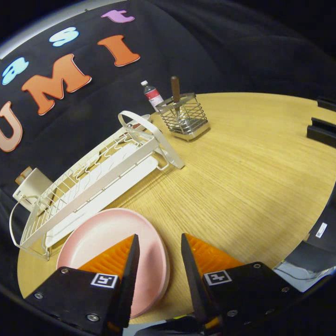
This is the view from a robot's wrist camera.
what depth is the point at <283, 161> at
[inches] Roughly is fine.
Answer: That's 7 in.
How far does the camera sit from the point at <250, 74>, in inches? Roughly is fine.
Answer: It's 25 in away.
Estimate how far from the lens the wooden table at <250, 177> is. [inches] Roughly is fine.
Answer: Its depth is about 7 in.
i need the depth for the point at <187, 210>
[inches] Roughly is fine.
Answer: The point at <187, 210> sits about 8 in away.
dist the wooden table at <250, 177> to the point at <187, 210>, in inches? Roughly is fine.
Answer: Looks like 4 in.
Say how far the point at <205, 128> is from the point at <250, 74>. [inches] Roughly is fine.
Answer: Looks like 29 in.
